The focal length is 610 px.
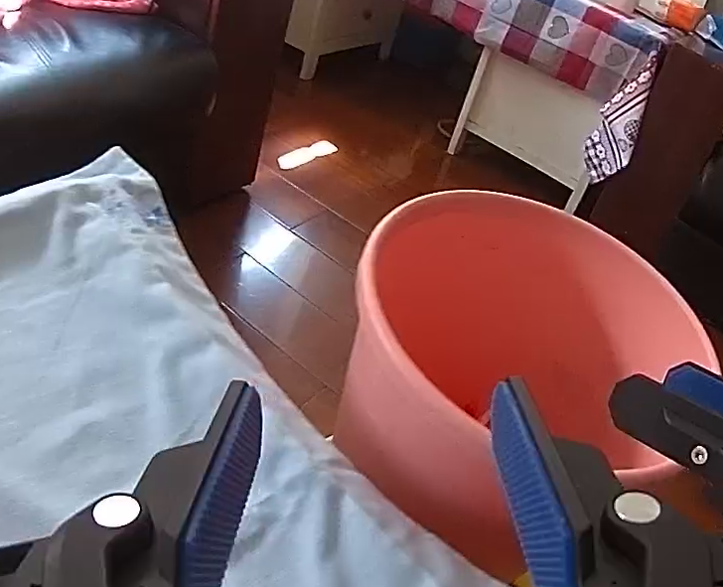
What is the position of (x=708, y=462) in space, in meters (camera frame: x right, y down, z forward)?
(0.089, 0.045, 0.136)

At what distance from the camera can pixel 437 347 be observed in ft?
1.415

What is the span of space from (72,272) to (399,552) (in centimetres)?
21.7

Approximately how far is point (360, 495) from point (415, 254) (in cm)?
17.1

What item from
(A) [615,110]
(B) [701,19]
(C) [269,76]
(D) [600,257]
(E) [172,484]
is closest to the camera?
(E) [172,484]

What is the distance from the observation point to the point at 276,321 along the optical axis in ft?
3.276

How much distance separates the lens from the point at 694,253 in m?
1.234

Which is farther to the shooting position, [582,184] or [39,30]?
[582,184]

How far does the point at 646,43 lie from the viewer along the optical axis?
44.95 inches

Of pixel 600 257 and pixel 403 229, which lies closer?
pixel 403 229

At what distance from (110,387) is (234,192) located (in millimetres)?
1014

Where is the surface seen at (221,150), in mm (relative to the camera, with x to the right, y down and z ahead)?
(-259, -261, 1089)

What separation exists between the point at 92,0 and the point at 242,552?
99.3 centimetres

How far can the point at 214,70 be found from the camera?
92.2 centimetres

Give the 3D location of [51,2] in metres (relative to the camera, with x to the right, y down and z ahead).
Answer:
(-0.543, -0.488, 0.870)

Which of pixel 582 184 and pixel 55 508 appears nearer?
pixel 55 508

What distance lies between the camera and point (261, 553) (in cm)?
22.4

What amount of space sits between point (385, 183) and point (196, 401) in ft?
3.902

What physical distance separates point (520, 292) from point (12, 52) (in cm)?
77.0

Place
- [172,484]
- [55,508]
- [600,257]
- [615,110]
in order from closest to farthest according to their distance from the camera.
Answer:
[172,484] → [55,508] → [600,257] → [615,110]

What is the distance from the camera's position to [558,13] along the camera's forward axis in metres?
1.223

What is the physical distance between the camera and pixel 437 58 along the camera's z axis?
203.9cm

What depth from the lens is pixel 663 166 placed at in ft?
3.909
